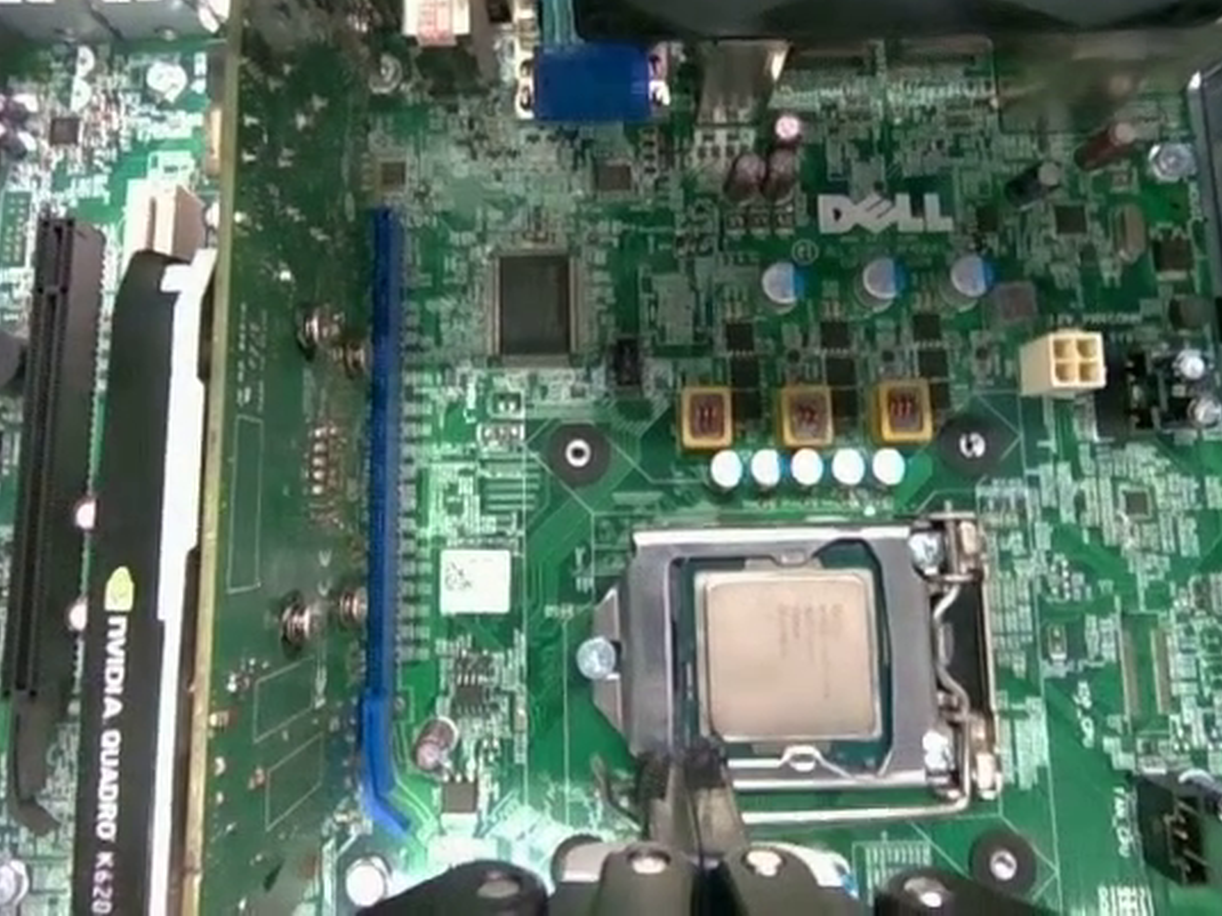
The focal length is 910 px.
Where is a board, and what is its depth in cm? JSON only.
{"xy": [528, 734], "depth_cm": 16.5}
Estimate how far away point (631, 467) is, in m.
0.172
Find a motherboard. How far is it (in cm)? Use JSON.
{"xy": [551, 142], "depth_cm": 18.1}
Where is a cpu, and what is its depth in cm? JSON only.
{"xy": [791, 654], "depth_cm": 16.1}
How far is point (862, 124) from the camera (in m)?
0.182
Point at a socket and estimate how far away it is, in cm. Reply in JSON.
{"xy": [937, 663], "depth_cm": 16.4}
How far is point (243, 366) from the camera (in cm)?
10.8
